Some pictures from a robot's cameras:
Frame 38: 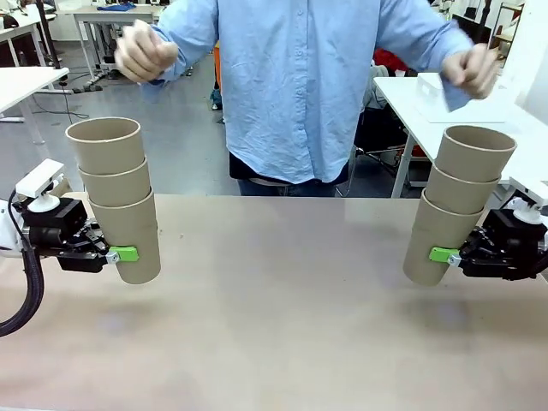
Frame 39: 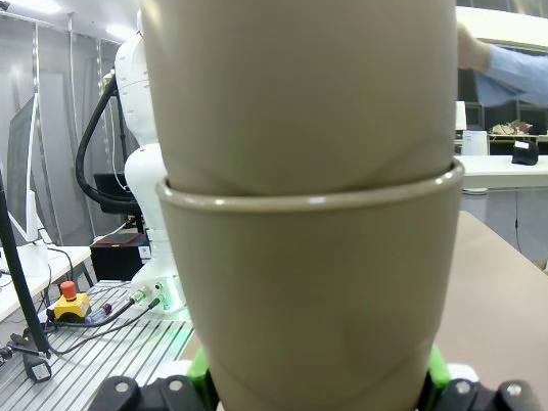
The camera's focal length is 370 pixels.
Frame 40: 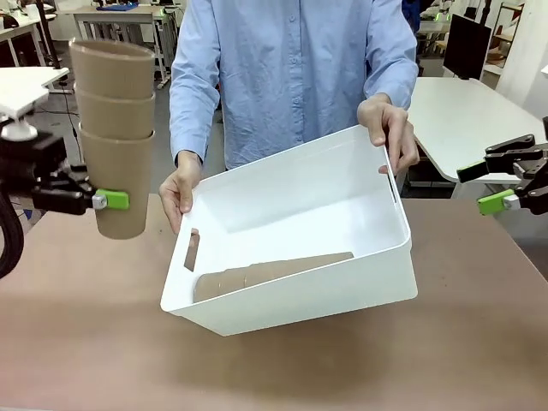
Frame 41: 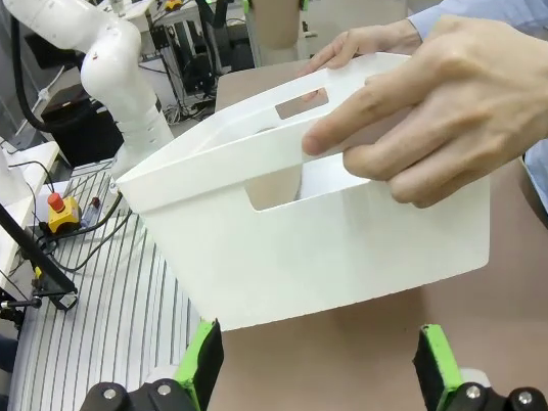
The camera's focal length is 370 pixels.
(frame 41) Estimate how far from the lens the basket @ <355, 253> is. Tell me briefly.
The camera is separated from the basket @ <355, 253> by 0.267m.
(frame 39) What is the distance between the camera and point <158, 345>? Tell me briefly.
Point <158, 345> has a depth from the camera of 0.713m.
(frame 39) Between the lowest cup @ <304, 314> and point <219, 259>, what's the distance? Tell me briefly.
distance from the lowest cup @ <304, 314> to point <219, 259> is roughly 0.020m
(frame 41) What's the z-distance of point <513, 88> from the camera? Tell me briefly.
Point <513, 88> has a depth from the camera of 0.144m.
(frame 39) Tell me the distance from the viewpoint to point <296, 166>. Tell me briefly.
The picture puts point <296, 166> at a depth of 0.062m.
